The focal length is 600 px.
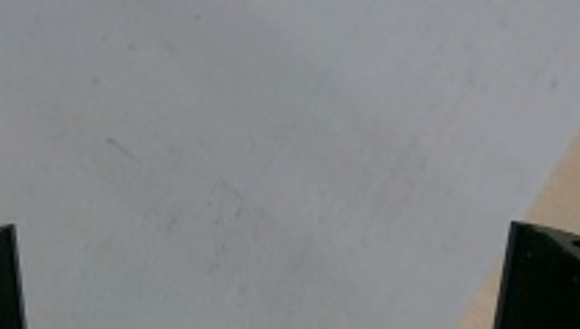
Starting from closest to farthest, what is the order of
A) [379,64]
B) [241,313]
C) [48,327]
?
[48,327]
[241,313]
[379,64]

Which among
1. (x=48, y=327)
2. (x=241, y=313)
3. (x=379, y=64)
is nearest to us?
(x=48, y=327)

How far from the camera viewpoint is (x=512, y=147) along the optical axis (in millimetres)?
311

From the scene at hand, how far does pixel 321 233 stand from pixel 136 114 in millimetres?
100

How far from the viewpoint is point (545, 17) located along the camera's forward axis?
1.053 ft

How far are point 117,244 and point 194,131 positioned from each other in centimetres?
6.1

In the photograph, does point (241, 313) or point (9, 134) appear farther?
point (241, 313)

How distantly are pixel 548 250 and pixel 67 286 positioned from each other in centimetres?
20.5

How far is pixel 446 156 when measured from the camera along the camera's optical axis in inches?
11.87

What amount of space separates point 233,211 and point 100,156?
64 millimetres

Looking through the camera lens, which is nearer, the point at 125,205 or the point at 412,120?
the point at 125,205

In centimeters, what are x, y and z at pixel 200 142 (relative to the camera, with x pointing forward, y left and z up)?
(26.8, 4.1, 1.0)

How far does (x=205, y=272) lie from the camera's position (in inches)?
10.40

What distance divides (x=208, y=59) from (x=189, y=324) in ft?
0.391

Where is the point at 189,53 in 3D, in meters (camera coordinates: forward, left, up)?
(0.270, 0.046, 0.049)

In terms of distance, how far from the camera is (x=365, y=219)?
0.288 m

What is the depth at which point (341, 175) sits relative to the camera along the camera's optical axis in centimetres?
28.6

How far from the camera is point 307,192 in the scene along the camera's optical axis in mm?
281

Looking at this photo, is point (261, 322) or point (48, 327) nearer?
point (48, 327)

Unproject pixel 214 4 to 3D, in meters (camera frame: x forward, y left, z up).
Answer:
(0.275, 0.035, 0.071)

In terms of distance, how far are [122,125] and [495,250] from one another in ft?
0.614

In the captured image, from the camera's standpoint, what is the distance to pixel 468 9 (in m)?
0.310

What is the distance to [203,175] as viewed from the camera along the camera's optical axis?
0.267 metres
